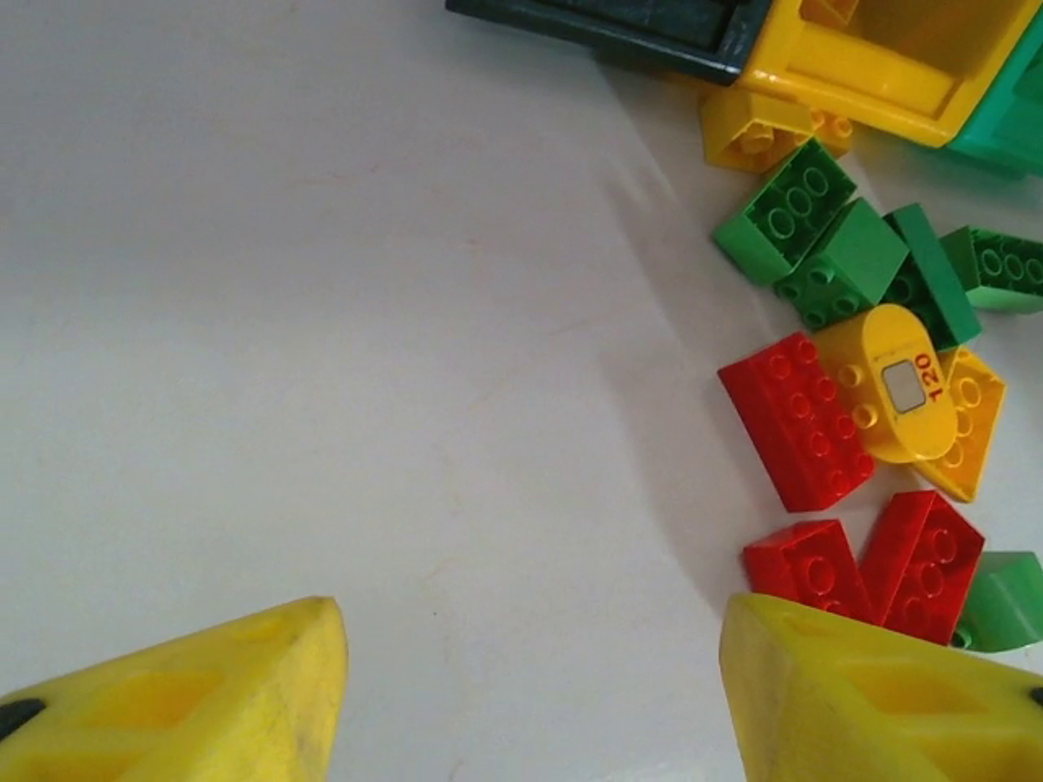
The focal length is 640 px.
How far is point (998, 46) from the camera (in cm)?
27.2
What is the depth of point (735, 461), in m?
0.25
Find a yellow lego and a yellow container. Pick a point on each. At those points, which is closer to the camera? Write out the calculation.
Yellow lego: at (877, 354), depth ~ 24.6 cm
Yellow container: at (906, 69), depth ~ 27.3 cm
Depths: 24.6 < 27.3
Closer: yellow lego
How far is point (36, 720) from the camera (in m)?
0.06
